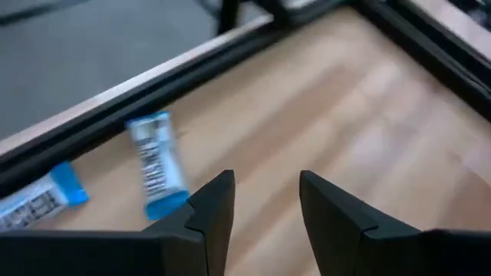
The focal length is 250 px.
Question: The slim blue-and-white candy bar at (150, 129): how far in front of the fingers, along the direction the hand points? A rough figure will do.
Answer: ~4 inches

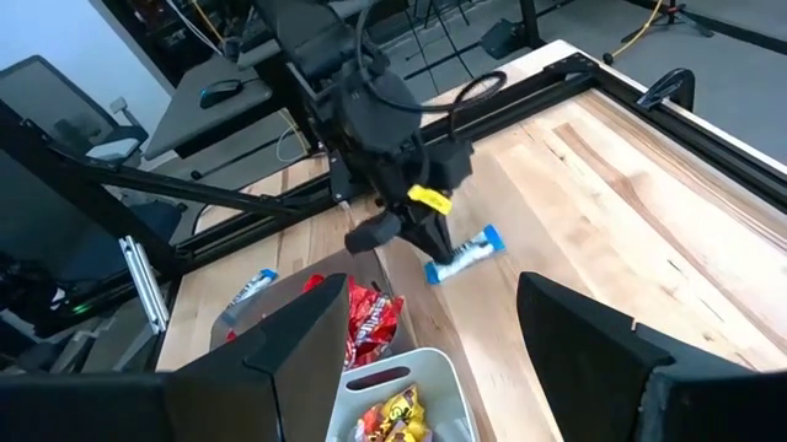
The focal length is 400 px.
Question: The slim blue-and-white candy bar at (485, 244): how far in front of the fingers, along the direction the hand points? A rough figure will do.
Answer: ~12 inches

